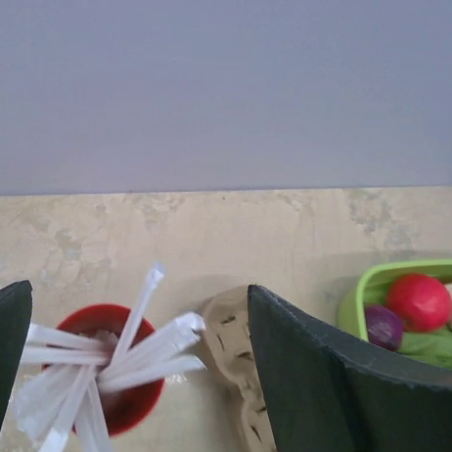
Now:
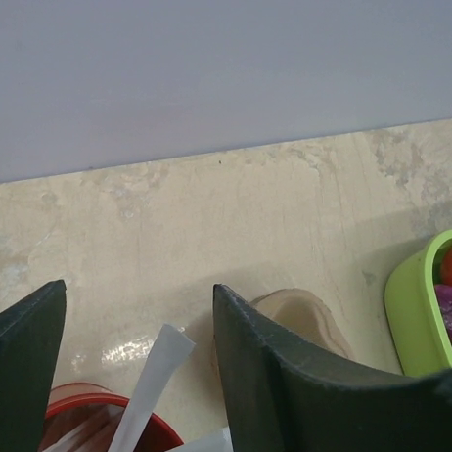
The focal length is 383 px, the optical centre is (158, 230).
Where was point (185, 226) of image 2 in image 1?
[191, 239]
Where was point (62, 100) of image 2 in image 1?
[118, 146]
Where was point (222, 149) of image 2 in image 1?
[226, 189]
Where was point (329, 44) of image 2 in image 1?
[295, 126]
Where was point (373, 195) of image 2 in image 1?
[342, 236]
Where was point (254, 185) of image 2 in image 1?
[247, 217]
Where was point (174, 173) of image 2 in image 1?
[189, 202]
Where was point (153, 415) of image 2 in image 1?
[144, 319]
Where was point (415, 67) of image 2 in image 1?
[369, 145]
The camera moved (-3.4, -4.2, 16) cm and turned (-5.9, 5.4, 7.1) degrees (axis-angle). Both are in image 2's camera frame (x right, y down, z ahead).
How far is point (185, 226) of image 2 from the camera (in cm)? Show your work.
Same point in image 1: (191, 239)
Lens distortion: small
Without the rotation = (191, 239) rotated by (5.9, -5.4, -7.1) degrees = (153, 198)
Parallax in x = 153 - 185 = -32 px
Pixels from centre = 153 - 158 = -5 px
Depth = (focal length · move right - pixels from centre · move ahead) / parallax = (383 · (-3.4) - (-5) · 16) / (-32) = (-1302.2 - (-80)) / (-32) = -1222.2 / (-32) = 38.2 cm
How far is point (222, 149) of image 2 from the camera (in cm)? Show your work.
Same point in image 1: (226, 189)
Lens distortion: small
Without the rotation = (226, 189) rotated by (5.9, -5.4, -7.1) degrees = (182, 143)
Parallax in x = 182 - 222 = -40 px
Pixels from centre = 182 - 158 = 24 px
Depth = (focal length · move right - pixels from centre · move ahead) / parallax = (383 · (-3.4) - 24 · 16) / (-40) = (-1302.2 - 384) / (-40) = -1686.2 / (-40) = 42.2 cm
